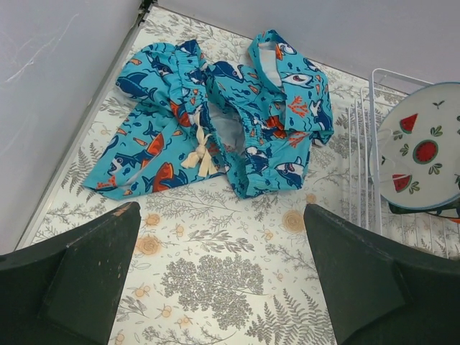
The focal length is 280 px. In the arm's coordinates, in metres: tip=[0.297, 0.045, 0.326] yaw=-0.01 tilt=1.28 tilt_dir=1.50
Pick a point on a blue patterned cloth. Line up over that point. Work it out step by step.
Blue patterned cloth: at (262, 113)
Where the gripper would land: (183, 264)
Offset right in the picture: about 0.123 m
Offset up in the picture: about 0.263 m
Picture right, in the arm's axes = (cos(yaw), sin(yaw)) = (cos(-0.01), sin(-0.01)) = (1.000, -0.010)
Picture up, in the arm's axes = (-sin(yaw), cos(yaw)) = (0.010, 1.000)
Move = offset right * picture right + offset up * picture up = 0.123 * (1.000, -0.010) + 0.263 * (0.010, 1.000) = (0.126, 0.262) m
Target = tip + move = (0.297, 0.045) + (0.126, 0.262) = (0.423, 0.307) m
Length of the move = sqrt(0.126^2 + 0.262^2) = 0.291 m
Lined up already (within 0.02 m)? 0.291 >= 0.02, so no
